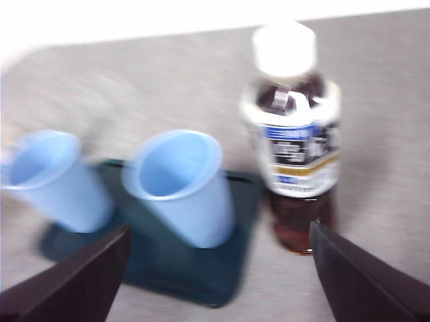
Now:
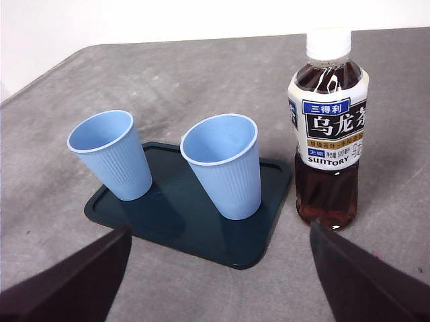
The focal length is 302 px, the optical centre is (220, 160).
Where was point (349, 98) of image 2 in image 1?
[320, 121]
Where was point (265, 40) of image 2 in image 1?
[225, 32]
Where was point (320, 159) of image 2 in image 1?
[292, 186]
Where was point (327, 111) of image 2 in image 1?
[295, 136]
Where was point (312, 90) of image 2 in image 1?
[275, 112]
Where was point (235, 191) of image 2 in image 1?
[202, 222]
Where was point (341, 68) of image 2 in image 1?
[307, 84]
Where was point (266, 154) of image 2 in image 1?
[234, 166]
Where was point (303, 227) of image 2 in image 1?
[281, 250]
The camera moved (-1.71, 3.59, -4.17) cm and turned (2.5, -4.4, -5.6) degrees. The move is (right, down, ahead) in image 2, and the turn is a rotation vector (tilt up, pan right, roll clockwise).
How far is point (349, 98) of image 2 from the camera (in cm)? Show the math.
Match in image 1: (320, 121)
Lens distortion: small
Corrected for the turn = (320, 121) rotated by (-2.5, 4.4, 5.6) degrees = (349, 145)
Shift in y = 145 - 98 = 47 px
Pixels from centre = 145 - 160 = -15 px
Depth = (focal length * move down - pixels from centre * move ahead) / shift = (302 * 3.59 - (-15) * (-4.17)) / 47 = (1084.18 - 62.55) / 47 = 1021.63 / 47 = 21.7 cm
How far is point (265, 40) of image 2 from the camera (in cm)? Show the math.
Match in image 1: (225, 32)
Lens distortion: small
Corrected for the turn = (225, 32) rotated by (-2.5, 4.4, 5.6) degrees = (260, 49)
Shift in y = 49 - 40 = 9 px, too small to triangulate
Depth: about 71.7 cm
